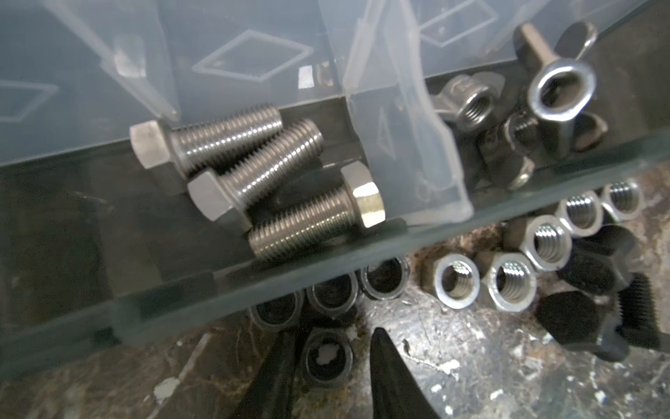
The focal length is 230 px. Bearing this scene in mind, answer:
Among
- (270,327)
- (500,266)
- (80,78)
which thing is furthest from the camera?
(500,266)

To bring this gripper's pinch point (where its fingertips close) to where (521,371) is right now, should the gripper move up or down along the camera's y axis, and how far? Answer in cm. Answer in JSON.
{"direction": "down", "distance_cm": 2.1}

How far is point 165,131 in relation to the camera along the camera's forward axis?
0.079 m

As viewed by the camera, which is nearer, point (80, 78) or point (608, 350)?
point (80, 78)

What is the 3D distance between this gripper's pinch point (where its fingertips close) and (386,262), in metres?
0.038

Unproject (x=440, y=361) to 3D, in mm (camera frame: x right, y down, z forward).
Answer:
(49, 64, 106)

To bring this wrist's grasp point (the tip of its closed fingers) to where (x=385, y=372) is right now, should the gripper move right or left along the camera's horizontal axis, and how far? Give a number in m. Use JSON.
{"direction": "right", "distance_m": 0.017}

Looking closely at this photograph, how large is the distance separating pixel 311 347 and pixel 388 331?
36 mm

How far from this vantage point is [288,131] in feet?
0.295

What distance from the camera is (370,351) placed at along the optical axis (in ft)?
0.317

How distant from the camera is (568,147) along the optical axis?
9.9 centimetres

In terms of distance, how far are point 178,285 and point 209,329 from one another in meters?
0.021

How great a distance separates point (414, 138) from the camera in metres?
0.062

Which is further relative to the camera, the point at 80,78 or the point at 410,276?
the point at 410,276

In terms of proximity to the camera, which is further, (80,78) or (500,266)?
(500,266)

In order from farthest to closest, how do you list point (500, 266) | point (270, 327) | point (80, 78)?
point (500, 266) → point (270, 327) → point (80, 78)

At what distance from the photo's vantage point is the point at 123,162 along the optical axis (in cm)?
9.6

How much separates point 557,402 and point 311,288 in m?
0.129

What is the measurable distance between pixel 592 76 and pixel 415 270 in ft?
0.302

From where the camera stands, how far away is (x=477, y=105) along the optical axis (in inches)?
4.10

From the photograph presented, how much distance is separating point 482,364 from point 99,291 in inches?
6.49

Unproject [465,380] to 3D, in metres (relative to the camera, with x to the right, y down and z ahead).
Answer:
(0.060, 0.073, 0.107)

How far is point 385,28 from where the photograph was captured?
0.063m

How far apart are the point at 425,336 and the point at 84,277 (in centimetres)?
14.2

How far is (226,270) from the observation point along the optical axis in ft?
0.321

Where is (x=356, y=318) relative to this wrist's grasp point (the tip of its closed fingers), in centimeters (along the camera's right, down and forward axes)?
(1.1, -0.6, 1.0)

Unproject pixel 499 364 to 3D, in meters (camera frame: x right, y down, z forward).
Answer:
(0.078, 0.068, 0.110)
